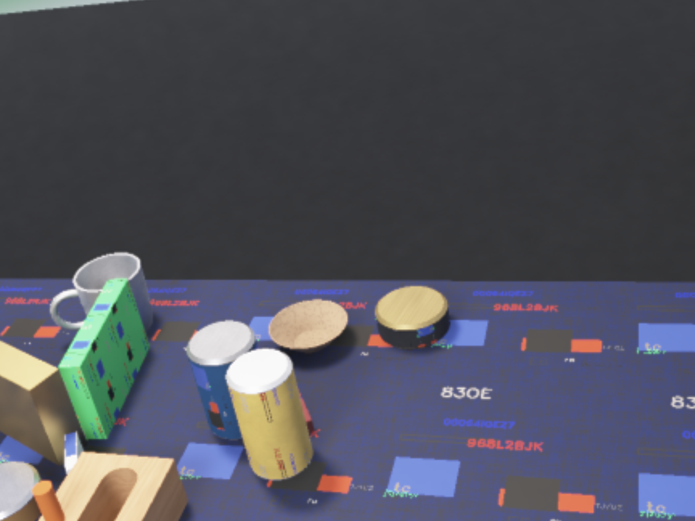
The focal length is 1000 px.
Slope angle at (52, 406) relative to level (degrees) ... 90
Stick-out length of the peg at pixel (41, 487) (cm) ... 4
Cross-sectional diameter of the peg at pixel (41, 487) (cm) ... 2
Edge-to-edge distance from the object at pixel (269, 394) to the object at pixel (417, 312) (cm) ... 17
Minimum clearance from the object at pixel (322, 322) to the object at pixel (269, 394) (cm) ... 12
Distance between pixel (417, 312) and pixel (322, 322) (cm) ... 13
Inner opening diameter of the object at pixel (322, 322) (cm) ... 9
